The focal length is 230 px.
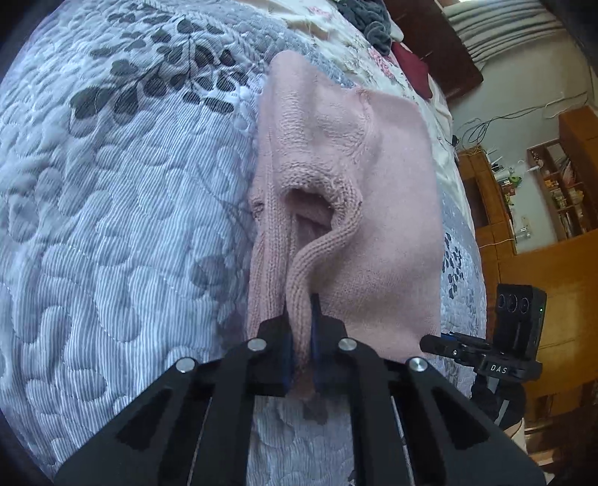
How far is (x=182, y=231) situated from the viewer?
110 millimetres

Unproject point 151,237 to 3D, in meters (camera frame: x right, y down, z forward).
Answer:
(-0.074, -0.004, 0.097)

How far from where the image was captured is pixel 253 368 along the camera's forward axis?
0.07 meters

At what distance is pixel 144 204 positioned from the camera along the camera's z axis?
98 millimetres

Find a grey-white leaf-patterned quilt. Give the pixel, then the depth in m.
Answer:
[112, 224], 0.084 m

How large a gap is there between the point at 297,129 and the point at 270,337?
0.12 meters

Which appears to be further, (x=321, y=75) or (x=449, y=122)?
(x=449, y=122)

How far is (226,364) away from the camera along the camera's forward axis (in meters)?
0.07

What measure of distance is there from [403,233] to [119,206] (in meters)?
0.20

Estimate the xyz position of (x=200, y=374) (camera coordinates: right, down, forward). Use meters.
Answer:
(-0.035, 0.045, 0.065)

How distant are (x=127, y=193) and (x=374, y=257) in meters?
0.16

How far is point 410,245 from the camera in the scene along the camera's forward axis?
17.5 cm

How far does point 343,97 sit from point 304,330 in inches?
8.21

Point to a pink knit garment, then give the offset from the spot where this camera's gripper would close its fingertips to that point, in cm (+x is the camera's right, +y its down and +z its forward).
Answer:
(374, 187), offset (5.9, -8.1, 4.2)

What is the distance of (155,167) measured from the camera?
107 mm

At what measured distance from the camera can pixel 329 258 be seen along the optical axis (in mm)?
117

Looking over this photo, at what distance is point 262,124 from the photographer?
15.8cm

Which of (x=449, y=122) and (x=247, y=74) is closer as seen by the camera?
(x=247, y=74)

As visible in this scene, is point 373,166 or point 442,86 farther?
point 442,86
